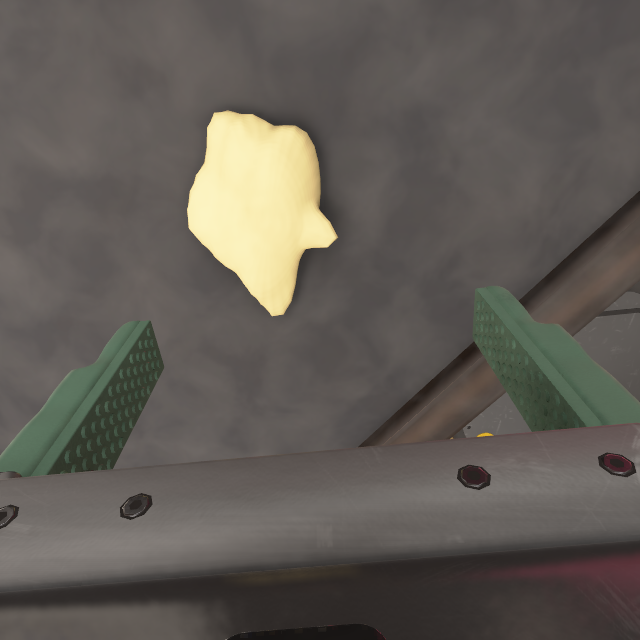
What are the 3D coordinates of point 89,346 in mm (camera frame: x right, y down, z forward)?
(-164, 19, 332)

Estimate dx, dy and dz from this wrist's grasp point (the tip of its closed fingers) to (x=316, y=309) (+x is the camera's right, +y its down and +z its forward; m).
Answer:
(0.000, -0.010, 0.158)

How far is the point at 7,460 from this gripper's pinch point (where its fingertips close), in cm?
9.5

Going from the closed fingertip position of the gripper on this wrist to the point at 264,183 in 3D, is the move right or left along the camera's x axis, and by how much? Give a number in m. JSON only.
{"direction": "left", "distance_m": 0.029}

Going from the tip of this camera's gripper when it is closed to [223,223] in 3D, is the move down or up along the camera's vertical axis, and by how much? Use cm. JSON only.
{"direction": "up", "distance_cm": 6.0}

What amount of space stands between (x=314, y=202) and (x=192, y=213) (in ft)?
0.240

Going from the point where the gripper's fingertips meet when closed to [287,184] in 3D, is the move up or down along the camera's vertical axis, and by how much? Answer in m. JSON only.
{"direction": "up", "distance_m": 0.078}

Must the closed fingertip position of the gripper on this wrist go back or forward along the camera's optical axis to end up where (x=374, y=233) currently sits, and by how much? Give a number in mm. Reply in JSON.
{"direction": "forward", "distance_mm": 135}

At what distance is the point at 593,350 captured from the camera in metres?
0.916

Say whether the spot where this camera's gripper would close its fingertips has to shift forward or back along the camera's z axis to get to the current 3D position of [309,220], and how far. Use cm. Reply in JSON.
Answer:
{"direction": "forward", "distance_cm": 10.9}

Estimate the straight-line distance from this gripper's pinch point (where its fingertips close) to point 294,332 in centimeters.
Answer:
16.7

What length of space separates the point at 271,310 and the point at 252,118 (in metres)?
0.117

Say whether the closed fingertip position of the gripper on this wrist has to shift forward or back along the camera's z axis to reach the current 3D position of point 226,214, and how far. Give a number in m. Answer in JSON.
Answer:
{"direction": "forward", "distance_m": 0.110}

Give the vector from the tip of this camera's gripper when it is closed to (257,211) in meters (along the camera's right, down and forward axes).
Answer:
(-0.034, -0.065, 0.102)

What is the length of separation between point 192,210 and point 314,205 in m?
0.073

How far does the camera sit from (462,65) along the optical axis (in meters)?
0.256

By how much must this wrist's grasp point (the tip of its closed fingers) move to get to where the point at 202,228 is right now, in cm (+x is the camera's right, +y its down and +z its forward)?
(-6.9, -5.8, 11.7)

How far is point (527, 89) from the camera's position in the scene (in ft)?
0.861

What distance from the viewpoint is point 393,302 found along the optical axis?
0.321 m

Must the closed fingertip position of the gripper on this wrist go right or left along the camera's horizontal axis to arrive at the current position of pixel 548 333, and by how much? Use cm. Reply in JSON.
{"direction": "right", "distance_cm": 6.3}
